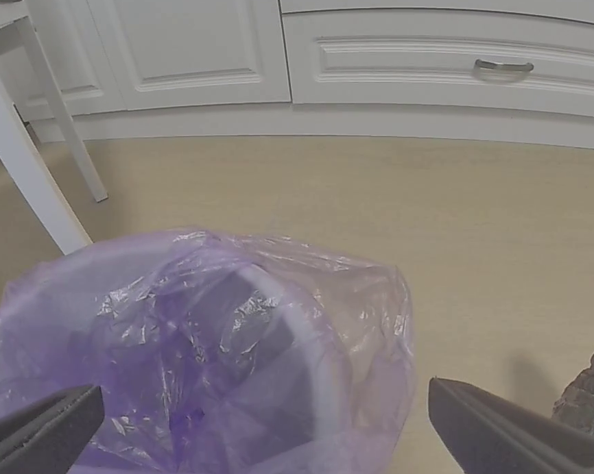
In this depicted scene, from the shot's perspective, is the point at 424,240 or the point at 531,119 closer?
the point at 424,240

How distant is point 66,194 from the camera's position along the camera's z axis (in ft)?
2.261

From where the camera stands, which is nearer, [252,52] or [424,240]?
[424,240]

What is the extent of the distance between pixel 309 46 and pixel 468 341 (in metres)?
0.534

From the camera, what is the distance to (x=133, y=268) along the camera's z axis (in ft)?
0.722

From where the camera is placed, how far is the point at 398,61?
584 millimetres

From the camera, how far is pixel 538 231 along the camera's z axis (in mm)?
506

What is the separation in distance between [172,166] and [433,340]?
594 millimetres

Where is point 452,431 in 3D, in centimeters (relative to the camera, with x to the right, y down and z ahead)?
(4.2, 5.2, 8.5)

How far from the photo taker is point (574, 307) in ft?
1.349

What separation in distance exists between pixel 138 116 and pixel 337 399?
2.695 ft

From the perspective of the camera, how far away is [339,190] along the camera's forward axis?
616 mm

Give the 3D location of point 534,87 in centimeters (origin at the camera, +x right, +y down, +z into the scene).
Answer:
(44.6, -26.6, 56.1)

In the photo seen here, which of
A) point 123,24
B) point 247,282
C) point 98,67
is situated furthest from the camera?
point 98,67

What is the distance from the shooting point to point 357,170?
64.8 cm

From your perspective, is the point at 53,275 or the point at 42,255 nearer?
the point at 53,275

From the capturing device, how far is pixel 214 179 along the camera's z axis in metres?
0.671

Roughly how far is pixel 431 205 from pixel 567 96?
360 mm

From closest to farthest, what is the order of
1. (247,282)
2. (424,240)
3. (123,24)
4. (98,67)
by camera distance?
(247,282) → (424,240) → (123,24) → (98,67)

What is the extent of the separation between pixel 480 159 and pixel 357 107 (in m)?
0.260

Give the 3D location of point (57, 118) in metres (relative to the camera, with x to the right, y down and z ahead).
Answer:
(-0.417, -0.206, 0.516)

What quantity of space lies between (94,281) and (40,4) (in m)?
0.762

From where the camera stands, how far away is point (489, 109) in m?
0.625
